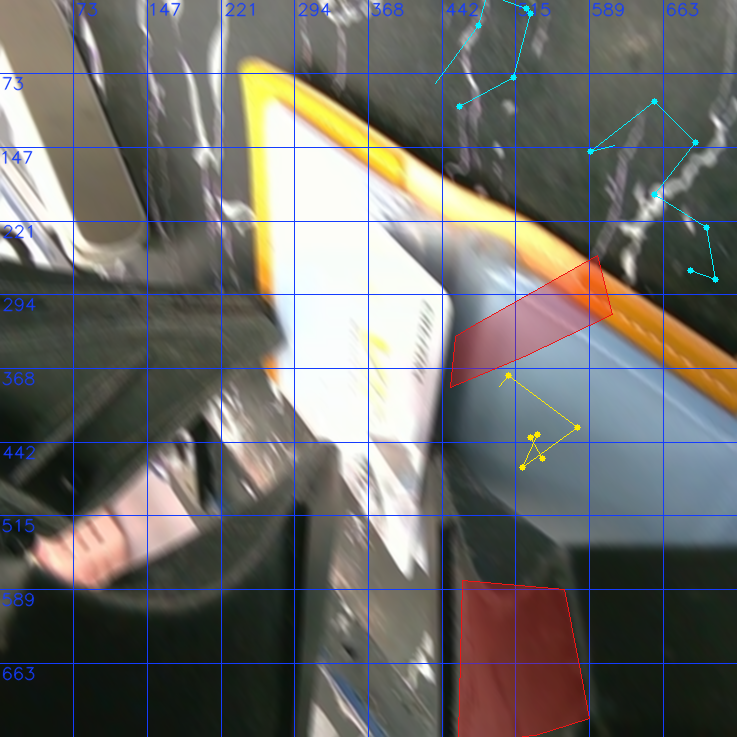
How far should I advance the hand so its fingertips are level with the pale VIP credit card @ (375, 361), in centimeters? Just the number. 1.4
